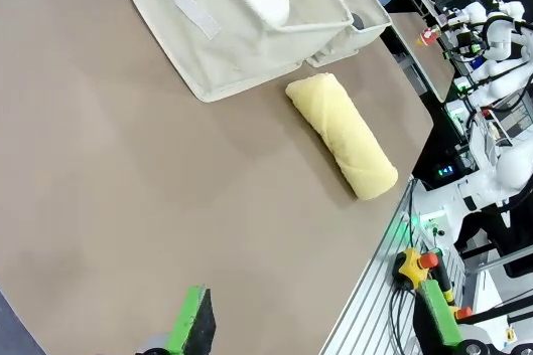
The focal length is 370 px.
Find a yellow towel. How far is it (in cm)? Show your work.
Pixel: (342, 134)
Edges: (306, 79), (384, 192)
Size in the image = sqrt((384 - 306)^2 + (192 - 79)^2) = 137 px
True size ≈ 21.4 cm
Depth = focal length * true size / size in the image = 370 * 21.4 / 137 = 57.8 cm
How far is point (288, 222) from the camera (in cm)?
46.3
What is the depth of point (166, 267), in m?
0.318
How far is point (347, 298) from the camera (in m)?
0.489
